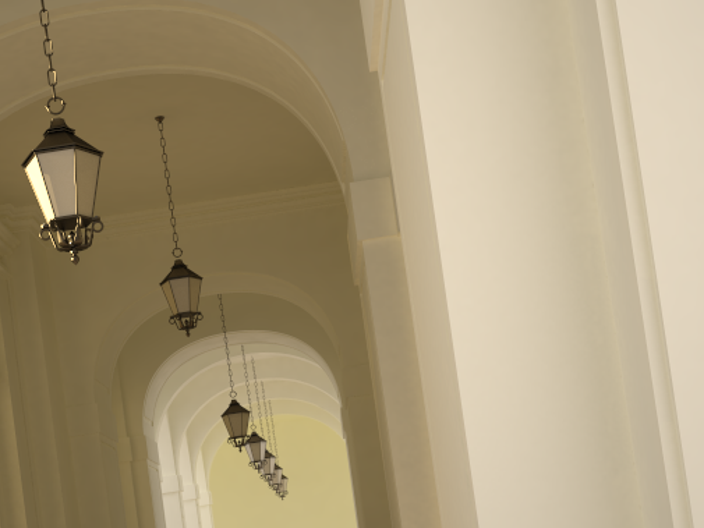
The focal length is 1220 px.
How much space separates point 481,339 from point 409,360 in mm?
4546

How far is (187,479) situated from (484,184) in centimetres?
3075

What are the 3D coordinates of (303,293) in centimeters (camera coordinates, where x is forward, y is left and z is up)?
(1783, 70, -42)

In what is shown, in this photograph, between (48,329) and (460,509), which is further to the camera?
(48,329)

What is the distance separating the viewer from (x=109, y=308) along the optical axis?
17555mm

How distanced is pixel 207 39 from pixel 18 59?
149cm

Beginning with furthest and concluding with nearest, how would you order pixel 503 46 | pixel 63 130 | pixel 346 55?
pixel 346 55 > pixel 63 130 > pixel 503 46

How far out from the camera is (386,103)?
18.9 feet

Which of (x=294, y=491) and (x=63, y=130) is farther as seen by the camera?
(x=294, y=491)

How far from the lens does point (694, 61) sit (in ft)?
13.5

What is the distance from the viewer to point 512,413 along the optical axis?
13.9 feet

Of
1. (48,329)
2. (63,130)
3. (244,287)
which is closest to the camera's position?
(63,130)

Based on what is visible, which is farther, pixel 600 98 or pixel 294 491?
pixel 294 491

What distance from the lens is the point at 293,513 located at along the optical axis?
43028 millimetres

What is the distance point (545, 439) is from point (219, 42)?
6487 mm

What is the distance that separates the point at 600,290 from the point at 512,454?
64cm

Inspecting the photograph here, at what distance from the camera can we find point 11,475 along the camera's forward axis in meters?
15.2

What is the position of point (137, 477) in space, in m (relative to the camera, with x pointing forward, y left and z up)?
(21.42, 3.83, -3.75)

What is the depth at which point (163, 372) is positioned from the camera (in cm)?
2249

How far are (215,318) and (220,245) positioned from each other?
14.8ft

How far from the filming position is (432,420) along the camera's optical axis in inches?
210

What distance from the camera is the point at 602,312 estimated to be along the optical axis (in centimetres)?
433

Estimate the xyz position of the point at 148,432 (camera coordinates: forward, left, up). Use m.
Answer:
(22.25, 3.74, -3.05)
